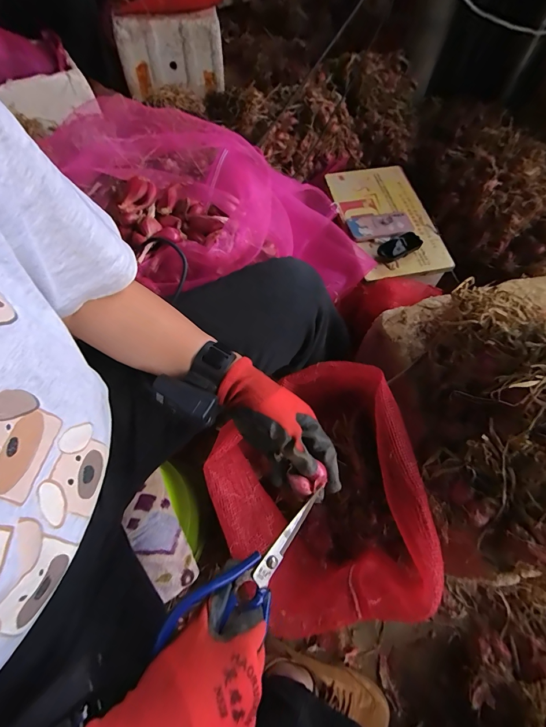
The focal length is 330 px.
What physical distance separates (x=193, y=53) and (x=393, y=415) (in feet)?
5.385

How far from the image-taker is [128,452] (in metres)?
0.395

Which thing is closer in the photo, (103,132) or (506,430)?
(506,430)

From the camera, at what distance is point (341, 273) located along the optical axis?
79.0 cm

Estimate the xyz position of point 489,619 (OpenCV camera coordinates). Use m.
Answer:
(0.439, 0.520, 0.671)

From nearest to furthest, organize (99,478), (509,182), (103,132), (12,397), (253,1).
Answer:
(12,397)
(99,478)
(509,182)
(103,132)
(253,1)

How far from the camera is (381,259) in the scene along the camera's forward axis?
0.818 m

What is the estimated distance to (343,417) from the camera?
2.034 feet

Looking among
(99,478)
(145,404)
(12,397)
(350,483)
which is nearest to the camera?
(12,397)

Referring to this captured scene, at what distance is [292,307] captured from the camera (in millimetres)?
410

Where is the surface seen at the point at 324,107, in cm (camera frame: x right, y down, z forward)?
(15.0, -75.2, 97.1)

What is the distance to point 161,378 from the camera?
1.146 ft

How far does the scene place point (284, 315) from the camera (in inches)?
16.10

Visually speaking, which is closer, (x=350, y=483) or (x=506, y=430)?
(x=506, y=430)

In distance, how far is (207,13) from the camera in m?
1.257

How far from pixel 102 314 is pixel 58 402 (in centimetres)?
12.3

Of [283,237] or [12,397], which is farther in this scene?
[283,237]

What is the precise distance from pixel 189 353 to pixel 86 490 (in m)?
0.157

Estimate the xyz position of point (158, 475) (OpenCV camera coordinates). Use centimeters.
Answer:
(-17.2, 16.9, 49.8)

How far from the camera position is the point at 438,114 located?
47.18 inches

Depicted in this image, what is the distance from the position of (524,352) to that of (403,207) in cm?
65.4

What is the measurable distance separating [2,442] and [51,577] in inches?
4.67

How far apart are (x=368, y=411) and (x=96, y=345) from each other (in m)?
0.453
